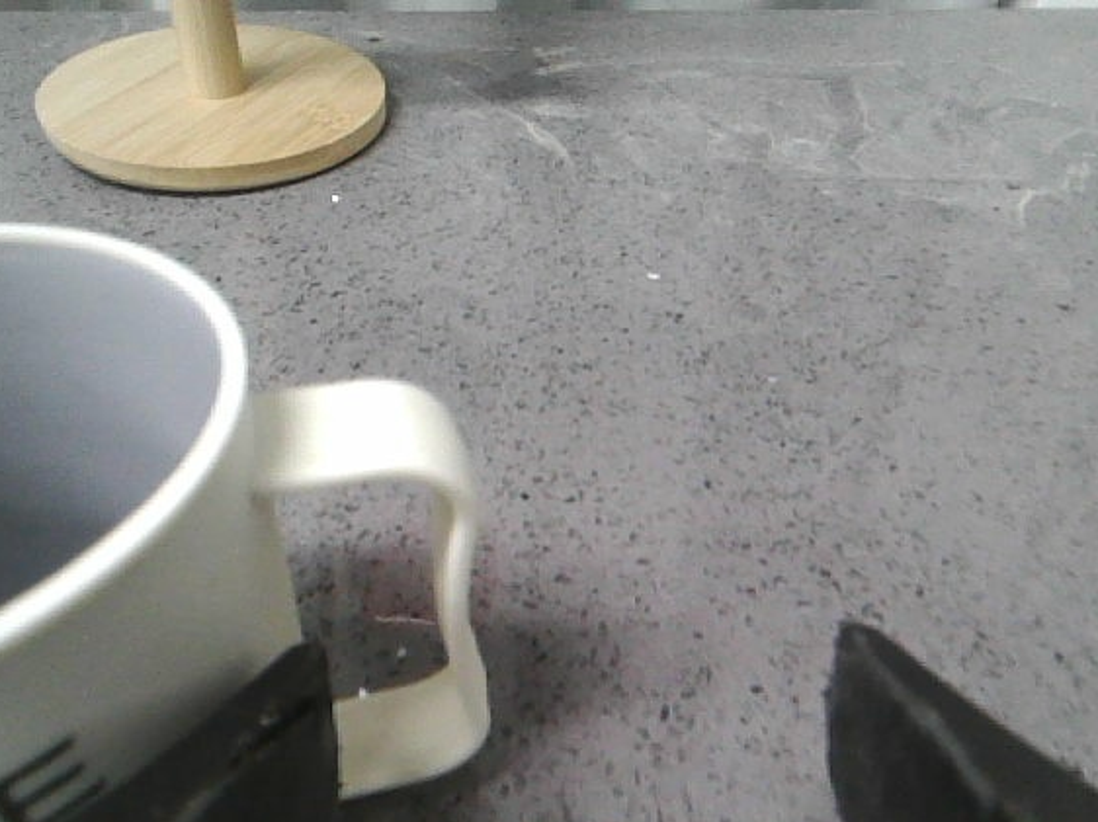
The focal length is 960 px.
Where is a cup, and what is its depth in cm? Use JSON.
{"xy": [124, 580], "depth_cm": 8.9}
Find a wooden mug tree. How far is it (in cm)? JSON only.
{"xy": [202, 106], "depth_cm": 35.6}
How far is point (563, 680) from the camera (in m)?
0.191
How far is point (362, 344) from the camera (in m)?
0.272
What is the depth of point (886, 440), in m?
0.249
